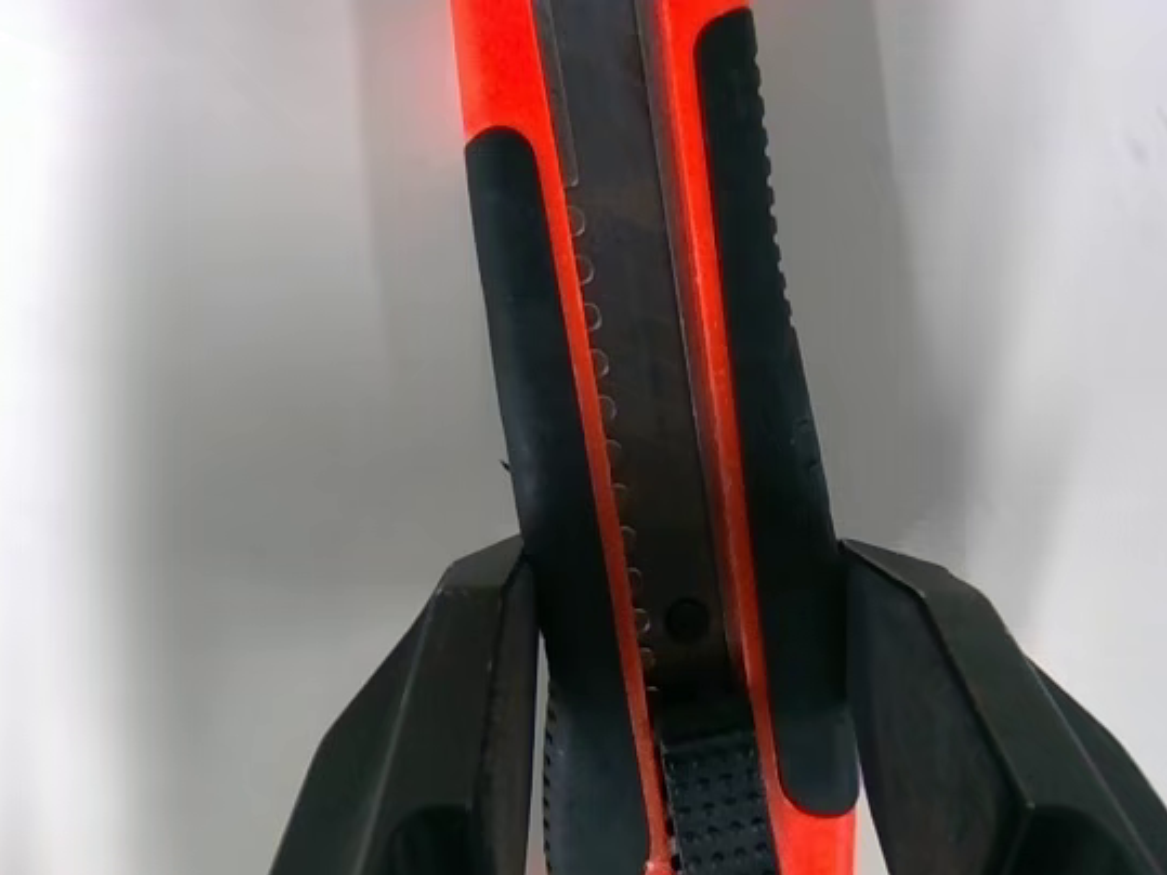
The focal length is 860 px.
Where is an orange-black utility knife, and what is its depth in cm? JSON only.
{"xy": [665, 455], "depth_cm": 9.0}
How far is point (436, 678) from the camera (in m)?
0.070
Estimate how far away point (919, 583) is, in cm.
8.0
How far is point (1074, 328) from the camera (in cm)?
10.5
